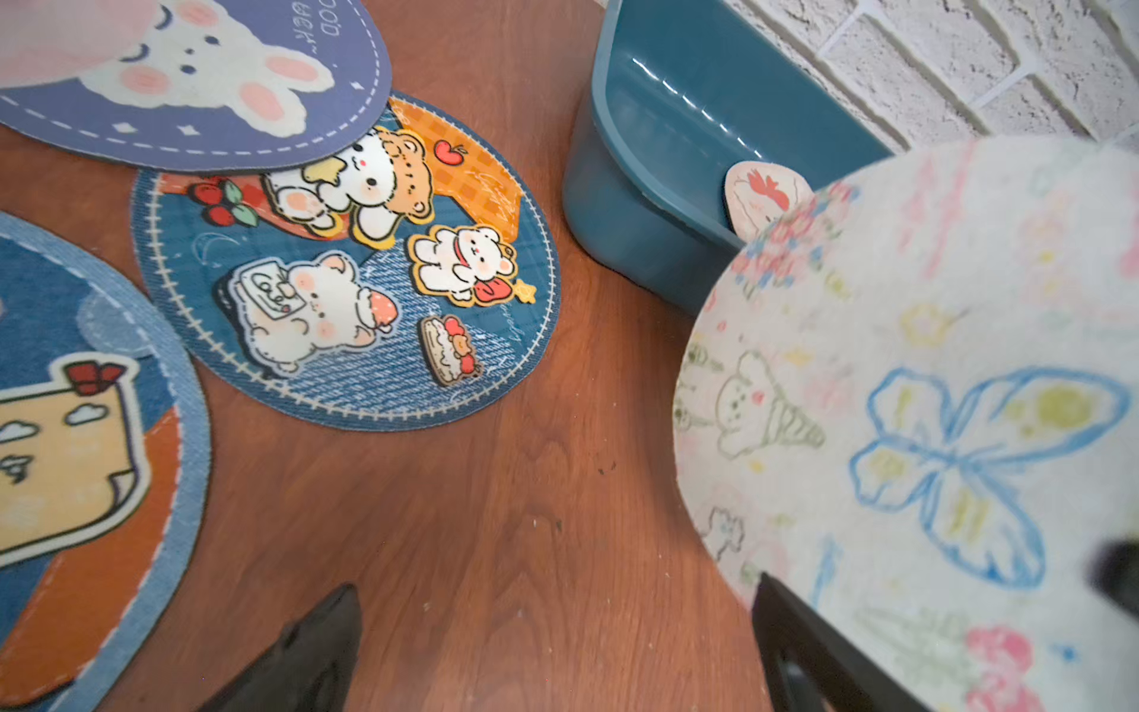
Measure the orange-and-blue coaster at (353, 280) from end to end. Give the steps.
True size ≈ 17.0 cm
Endpoints: (178, 332), (545, 221)
Size in pixels = √((545 − 178)² + (332 − 221)²) = 383 px
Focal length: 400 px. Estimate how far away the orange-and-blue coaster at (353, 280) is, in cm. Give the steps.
Distance from the camera = focal length × true size / size in pixels = 400 × 17.0 / 383 = 17.8 cm
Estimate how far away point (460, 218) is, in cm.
21.1
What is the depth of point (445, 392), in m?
0.176
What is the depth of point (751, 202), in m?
0.337
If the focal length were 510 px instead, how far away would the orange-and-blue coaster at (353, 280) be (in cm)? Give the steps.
Distance from the camera = focal length × true size / size in pixels = 510 × 17.0 / 383 = 22.6 cm
